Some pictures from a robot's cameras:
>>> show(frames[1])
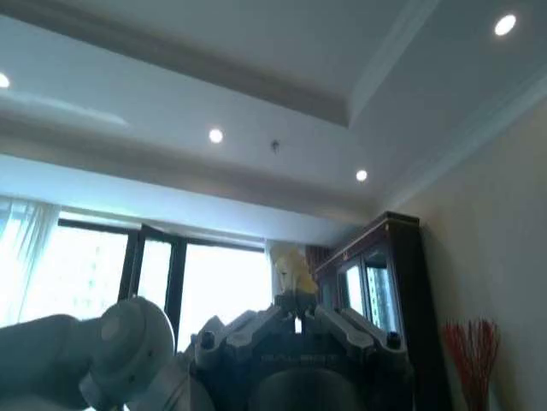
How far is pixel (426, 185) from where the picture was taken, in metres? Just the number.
2.81
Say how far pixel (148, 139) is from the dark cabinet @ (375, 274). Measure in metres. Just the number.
2.39
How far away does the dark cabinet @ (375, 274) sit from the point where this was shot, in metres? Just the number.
2.80
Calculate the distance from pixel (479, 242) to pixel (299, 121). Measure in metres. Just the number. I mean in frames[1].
1.65
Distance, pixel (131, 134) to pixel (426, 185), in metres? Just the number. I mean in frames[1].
2.84
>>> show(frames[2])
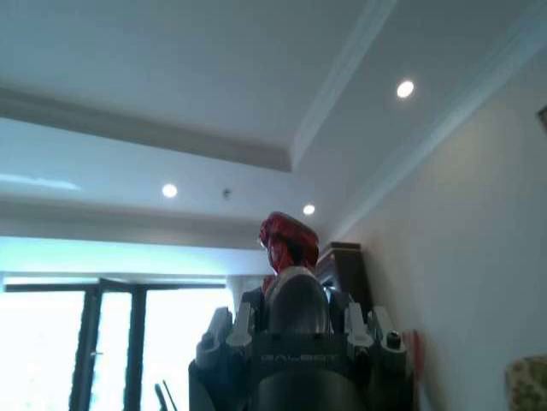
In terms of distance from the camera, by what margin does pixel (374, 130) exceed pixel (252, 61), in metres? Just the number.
0.56
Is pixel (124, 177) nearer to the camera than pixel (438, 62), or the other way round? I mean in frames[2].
pixel (438, 62)
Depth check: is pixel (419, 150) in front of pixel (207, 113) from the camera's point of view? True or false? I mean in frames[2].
False.
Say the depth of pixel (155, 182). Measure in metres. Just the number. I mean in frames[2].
2.52
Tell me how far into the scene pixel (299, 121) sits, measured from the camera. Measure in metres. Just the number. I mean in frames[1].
2.37
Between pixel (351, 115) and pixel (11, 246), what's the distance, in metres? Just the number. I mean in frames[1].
3.45
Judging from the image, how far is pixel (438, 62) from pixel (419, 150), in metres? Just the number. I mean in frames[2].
0.70
